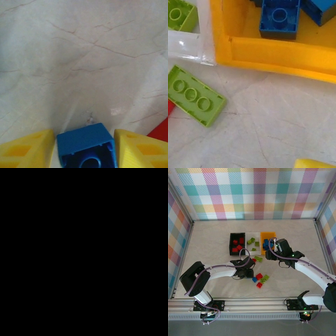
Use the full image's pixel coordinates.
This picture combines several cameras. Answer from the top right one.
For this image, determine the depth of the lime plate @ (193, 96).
Approximately 9.8 inches.
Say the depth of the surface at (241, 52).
Approximately 8.4 inches.
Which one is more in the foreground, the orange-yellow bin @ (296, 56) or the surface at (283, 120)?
The orange-yellow bin @ (296, 56).
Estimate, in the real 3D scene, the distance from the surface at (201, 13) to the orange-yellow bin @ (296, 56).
Approximately 3.1 inches.
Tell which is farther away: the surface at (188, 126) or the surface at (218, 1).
The surface at (188, 126).
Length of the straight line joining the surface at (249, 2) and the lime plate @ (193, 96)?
Approximately 4.2 inches.
